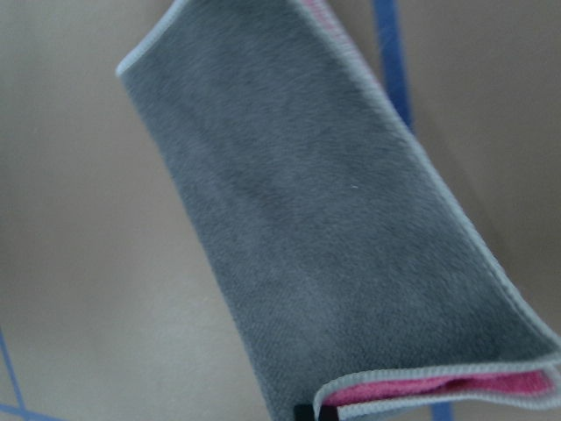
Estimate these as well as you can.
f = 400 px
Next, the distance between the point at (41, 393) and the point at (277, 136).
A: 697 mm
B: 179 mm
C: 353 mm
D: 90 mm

C

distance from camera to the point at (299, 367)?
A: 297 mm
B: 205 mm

B

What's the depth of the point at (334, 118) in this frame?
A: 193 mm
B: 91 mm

A

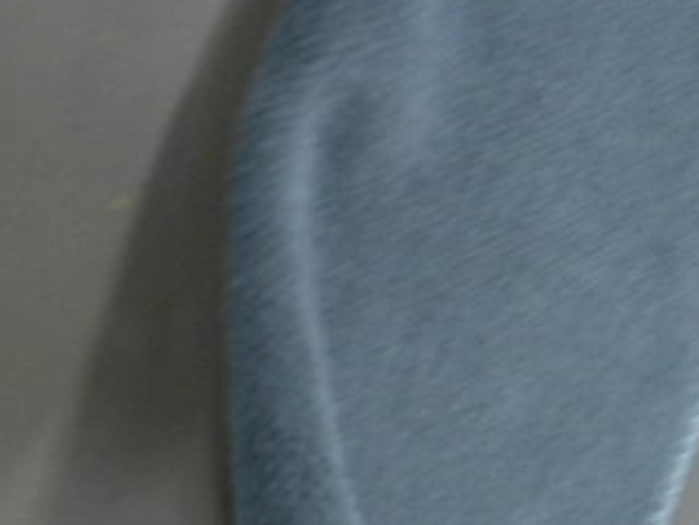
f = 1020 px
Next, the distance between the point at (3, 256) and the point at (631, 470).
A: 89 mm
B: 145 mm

B

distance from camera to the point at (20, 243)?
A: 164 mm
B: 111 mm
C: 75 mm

A

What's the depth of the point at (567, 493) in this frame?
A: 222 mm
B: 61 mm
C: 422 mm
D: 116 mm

A

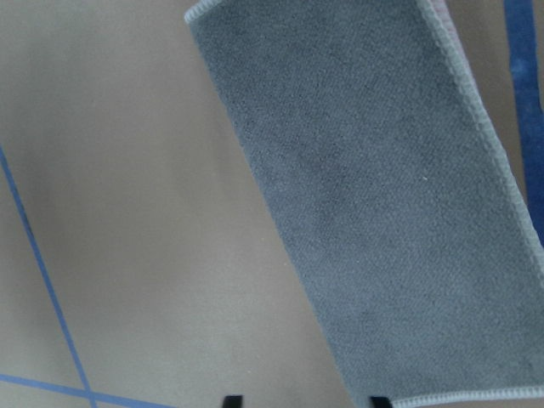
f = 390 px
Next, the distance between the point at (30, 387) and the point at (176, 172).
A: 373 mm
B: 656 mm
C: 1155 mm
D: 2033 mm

A

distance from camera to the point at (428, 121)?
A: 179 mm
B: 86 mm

A

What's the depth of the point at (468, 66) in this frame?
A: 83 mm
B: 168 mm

B

